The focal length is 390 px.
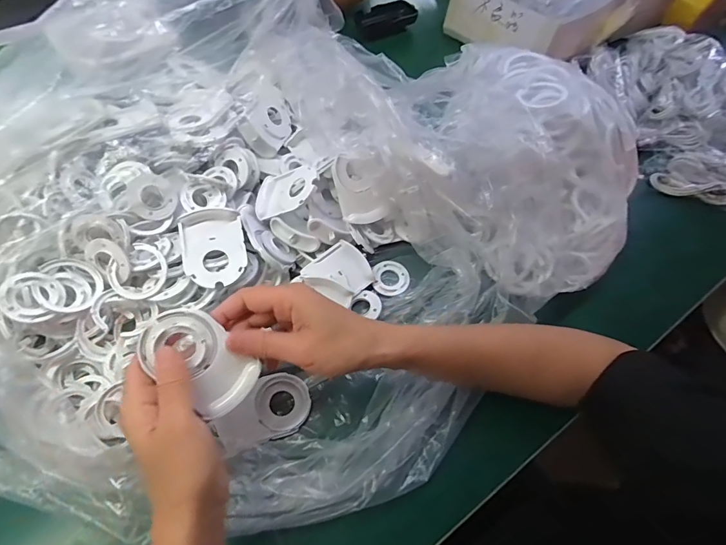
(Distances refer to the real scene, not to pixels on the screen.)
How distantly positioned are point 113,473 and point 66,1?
0.43 meters

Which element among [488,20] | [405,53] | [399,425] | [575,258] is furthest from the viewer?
[405,53]

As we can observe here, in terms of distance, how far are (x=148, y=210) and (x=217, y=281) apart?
0.320 feet

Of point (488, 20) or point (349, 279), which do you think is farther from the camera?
point (488, 20)

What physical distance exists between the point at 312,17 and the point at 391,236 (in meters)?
0.32

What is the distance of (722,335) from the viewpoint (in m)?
0.61

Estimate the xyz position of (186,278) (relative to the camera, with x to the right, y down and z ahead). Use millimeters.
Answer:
(-166, 6, 370)

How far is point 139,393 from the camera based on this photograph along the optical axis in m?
0.27

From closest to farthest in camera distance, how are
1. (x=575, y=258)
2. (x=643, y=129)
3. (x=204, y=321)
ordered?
(x=204, y=321)
(x=575, y=258)
(x=643, y=129)

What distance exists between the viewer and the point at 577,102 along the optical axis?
0.40 m

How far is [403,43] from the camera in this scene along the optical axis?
2.404 feet

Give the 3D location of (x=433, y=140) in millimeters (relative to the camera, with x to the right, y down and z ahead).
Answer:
(71, -133, 396)

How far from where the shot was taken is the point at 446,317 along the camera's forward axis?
0.39m

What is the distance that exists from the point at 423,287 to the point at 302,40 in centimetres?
33.9

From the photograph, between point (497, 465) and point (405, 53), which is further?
point (405, 53)

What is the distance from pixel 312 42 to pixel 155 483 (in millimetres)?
490

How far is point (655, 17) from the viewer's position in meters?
0.67

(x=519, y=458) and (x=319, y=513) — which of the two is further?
(x=519, y=458)

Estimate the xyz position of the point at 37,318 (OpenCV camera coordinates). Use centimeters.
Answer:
(-27.2, 3.8, 32.9)

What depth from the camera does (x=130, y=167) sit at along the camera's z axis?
38.8 centimetres

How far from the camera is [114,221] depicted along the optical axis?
35.9 centimetres

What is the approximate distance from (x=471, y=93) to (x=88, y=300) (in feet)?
1.55

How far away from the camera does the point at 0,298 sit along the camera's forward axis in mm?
319
